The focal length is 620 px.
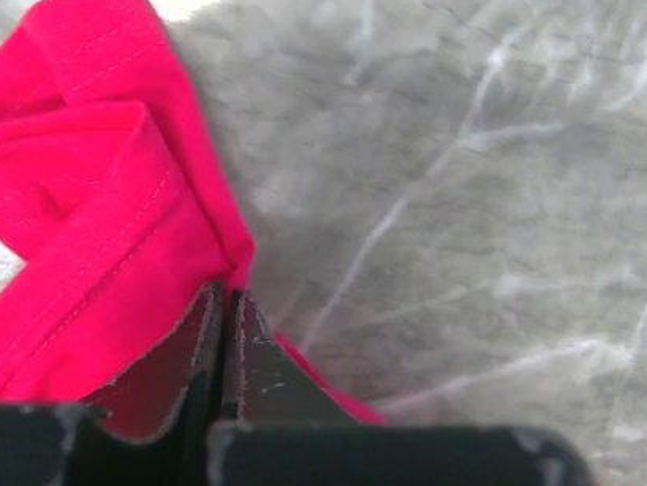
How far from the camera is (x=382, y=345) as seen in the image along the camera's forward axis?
0.606ft

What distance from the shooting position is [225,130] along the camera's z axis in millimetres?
159

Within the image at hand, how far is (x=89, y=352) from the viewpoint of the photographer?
0.16 meters

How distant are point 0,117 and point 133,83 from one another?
35 mm

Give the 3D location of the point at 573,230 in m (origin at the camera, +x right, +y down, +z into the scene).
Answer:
(0.071, -0.004, 0.185)

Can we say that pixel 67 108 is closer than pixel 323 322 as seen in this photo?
Yes

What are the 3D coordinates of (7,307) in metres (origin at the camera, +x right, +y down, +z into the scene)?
(-0.082, 0.017, 0.153)

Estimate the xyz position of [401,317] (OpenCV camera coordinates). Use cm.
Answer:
(2.2, 2.1, 18.3)

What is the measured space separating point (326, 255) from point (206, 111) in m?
0.05

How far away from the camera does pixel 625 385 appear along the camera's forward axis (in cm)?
20.4

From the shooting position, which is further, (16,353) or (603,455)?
(603,455)

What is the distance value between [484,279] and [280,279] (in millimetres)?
59

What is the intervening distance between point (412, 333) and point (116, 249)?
8.8cm

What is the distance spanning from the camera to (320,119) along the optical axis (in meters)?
0.16

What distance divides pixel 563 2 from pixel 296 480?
166 mm

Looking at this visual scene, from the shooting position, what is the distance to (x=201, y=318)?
0.12 m

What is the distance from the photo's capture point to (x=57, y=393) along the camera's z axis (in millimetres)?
162

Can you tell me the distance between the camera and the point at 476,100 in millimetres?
169

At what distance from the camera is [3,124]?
14.4 cm

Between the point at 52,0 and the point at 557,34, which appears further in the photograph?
the point at 557,34

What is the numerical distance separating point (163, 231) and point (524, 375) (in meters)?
0.12

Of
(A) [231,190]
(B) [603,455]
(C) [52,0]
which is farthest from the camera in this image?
(B) [603,455]

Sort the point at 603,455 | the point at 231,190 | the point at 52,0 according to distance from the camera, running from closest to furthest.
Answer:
the point at 52,0 < the point at 231,190 < the point at 603,455
